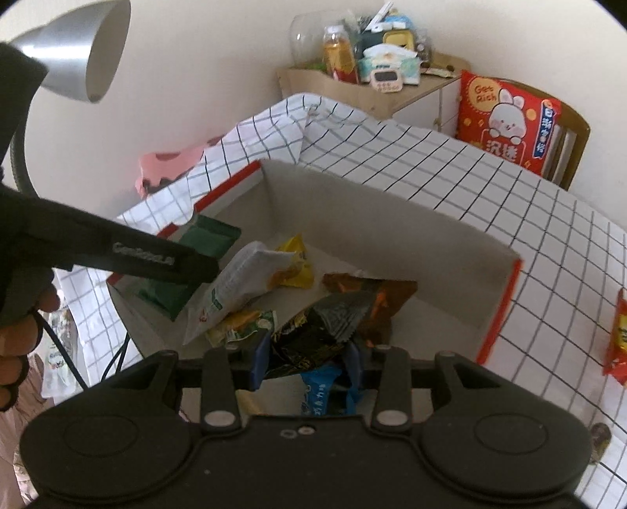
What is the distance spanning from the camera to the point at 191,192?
0.46m

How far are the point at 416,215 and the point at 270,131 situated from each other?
0.40 metres

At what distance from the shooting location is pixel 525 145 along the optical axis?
26.20 inches

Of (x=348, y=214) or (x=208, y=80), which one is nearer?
(x=348, y=214)

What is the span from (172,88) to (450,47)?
0.94 metres

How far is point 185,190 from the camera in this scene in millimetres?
456

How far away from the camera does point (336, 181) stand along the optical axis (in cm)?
25.9

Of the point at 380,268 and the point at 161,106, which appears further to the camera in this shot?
the point at 161,106

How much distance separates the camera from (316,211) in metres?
0.30

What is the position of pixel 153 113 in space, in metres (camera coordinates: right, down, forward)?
(-0.340, -0.340, 0.512)

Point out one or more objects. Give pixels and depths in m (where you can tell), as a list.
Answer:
- blue packet (321, 388): 0.203 m
- red-edged box (392, 219): 0.240 m
- yellow packet (294, 266): 0.295 m
- black packet (314, 333): 0.119 m
- brown packet (388, 298): 0.236 m
- green-and-orange packet (247, 325)

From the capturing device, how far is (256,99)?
67.0 cm

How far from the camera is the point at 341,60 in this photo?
54.1cm

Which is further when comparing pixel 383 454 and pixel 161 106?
pixel 161 106

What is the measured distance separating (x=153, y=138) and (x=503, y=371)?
2.412 ft

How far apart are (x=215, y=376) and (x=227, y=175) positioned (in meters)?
0.45

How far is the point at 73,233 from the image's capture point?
8.4 centimetres

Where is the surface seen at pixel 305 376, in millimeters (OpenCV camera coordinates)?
(-2, 86, 219)
